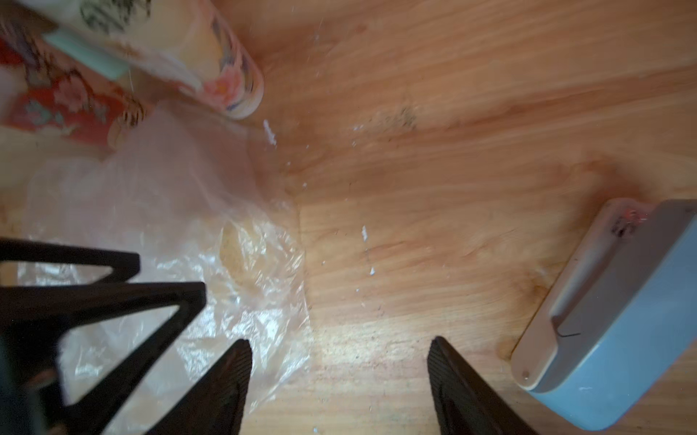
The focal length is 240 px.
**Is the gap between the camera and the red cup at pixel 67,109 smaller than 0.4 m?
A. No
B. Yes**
B. Yes

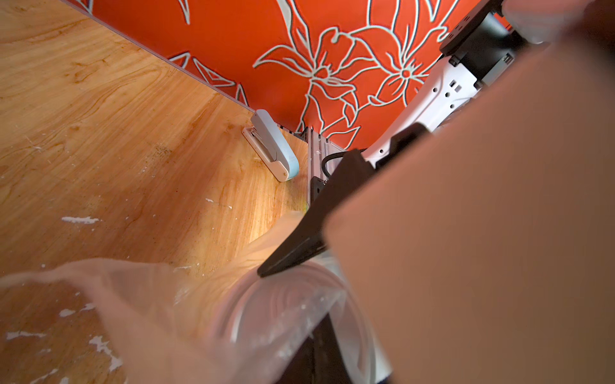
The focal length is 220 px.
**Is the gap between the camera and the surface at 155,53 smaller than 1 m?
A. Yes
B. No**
A. Yes

